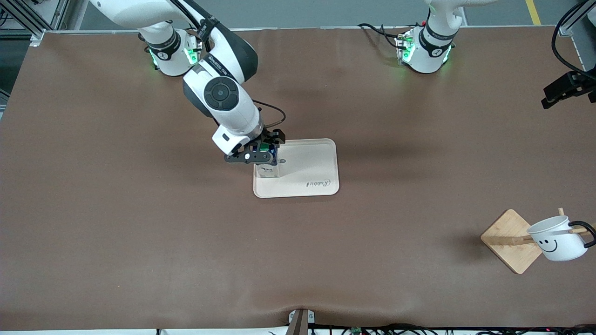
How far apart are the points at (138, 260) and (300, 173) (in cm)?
62.4
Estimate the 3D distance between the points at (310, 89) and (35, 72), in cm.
116.9
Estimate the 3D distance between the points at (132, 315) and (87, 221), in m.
0.369
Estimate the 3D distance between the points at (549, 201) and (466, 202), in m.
0.287
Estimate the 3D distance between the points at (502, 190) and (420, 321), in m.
0.542
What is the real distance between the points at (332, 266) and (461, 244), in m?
0.438
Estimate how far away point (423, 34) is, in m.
1.147
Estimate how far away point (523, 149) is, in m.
1.142
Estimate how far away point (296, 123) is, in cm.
119.6
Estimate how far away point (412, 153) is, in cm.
114.0
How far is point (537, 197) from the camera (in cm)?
107.8
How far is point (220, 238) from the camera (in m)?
1.049
